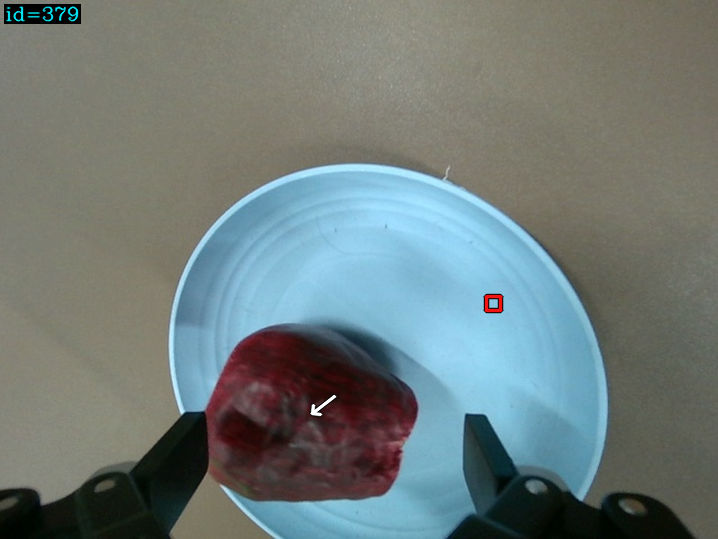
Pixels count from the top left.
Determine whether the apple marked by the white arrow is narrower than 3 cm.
no
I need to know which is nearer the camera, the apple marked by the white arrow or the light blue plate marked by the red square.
the apple
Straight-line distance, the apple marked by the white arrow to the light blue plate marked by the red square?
8.8 cm
